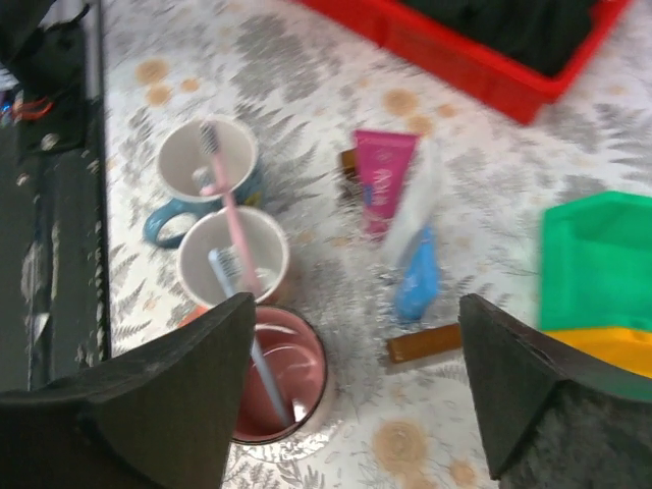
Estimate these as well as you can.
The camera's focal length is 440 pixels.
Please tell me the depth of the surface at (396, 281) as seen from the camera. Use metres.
It's roughly 0.421 metres from the lens.
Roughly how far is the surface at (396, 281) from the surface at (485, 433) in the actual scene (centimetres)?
Approximately 30.6 centimetres.
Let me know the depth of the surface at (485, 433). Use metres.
0.116 metres.
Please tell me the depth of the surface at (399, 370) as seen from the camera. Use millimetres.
It's about 387 millimetres away.
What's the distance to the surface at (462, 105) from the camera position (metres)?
Approximately 0.501 metres.
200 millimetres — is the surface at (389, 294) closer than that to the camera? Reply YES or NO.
NO
